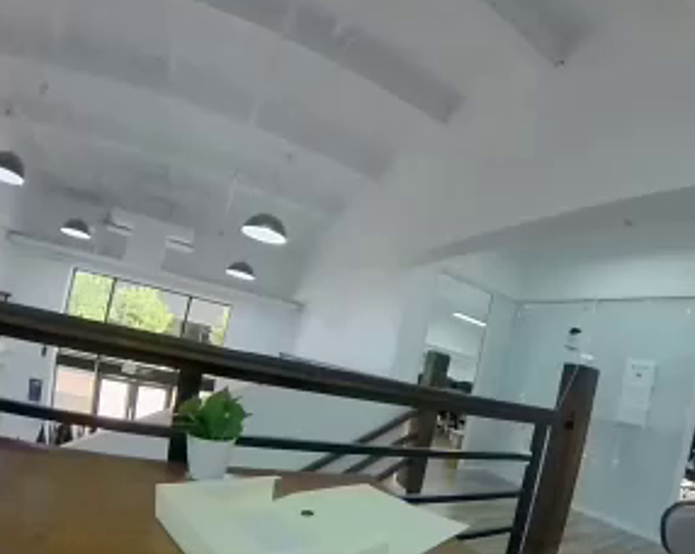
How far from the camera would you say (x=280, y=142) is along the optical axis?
4699mm

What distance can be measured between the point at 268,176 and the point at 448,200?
115.84 inches

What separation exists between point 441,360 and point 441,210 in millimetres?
1386

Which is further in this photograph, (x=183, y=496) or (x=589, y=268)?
(x=589, y=268)

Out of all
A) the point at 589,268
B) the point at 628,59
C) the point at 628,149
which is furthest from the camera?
the point at 589,268

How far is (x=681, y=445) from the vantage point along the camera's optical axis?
202.1 centimetres

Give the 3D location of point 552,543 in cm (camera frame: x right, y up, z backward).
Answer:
(96.7, -131.7, -130.2)

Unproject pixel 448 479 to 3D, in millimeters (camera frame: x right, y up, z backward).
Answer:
(928, -2021, -3206)

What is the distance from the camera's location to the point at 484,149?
3019mm

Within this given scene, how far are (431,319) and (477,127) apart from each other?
2020 millimetres

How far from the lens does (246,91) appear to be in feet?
13.368

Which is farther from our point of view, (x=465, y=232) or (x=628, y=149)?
(x=465, y=232)

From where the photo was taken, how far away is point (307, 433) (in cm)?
245.8

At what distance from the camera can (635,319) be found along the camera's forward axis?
294.5 centimetres

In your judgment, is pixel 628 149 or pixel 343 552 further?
pixel 628 149

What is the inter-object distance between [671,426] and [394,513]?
316.5cm

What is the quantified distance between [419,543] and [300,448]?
0.528m

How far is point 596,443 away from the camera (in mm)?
2787

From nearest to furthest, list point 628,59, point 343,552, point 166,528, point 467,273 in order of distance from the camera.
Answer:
1. point 343,552
2. point 166,528
3. point 628,59
4. point 467,273

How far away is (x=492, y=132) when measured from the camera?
301.8 cm

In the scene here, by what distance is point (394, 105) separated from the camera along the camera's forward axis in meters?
3.889

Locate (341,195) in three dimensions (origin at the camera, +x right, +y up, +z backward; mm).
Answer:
(-103, 1156, -5536)

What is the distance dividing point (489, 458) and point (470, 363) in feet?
10.185
